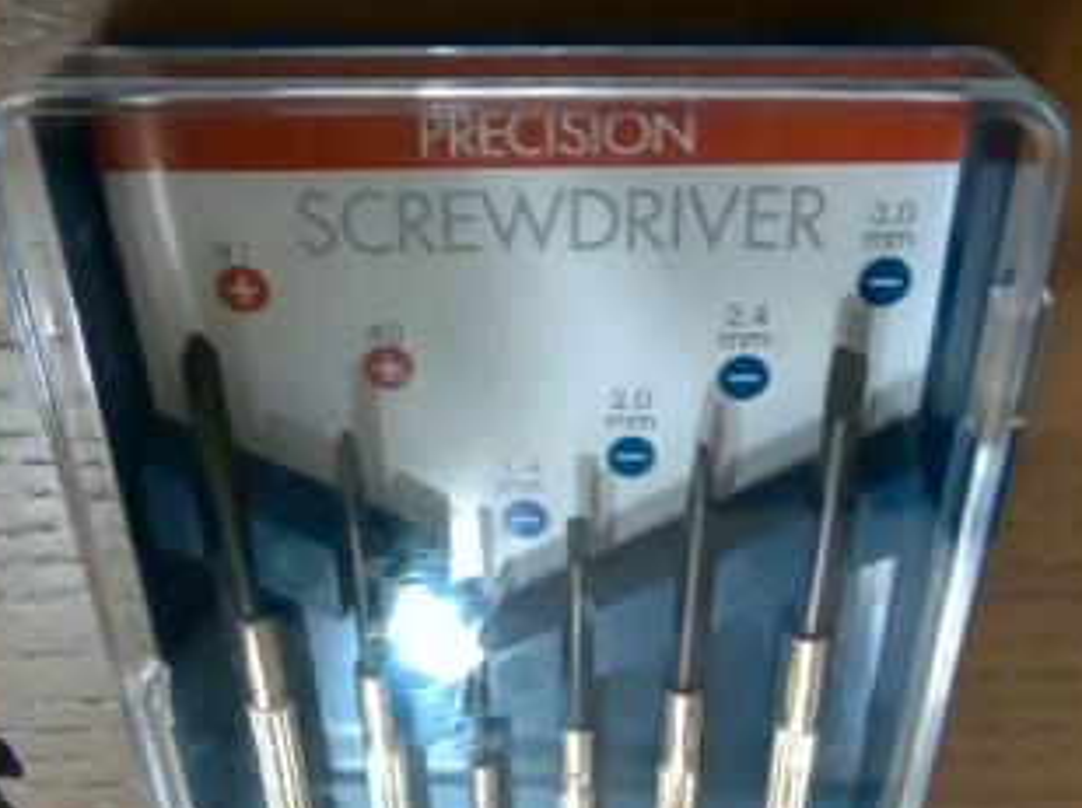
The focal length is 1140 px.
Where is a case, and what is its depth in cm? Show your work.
Location: (523, 330)
Edge pixels: (89, 563), (978, 563)
Size in the image = 978 - 89 = 889 px
Real size ≈ 7.7 cm
Depth = focal length * real size / size in the image = 1140 * 7.7 / 889 = 9.9 cm
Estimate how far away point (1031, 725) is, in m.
0.12
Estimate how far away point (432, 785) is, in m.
0.11
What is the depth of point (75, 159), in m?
0.08
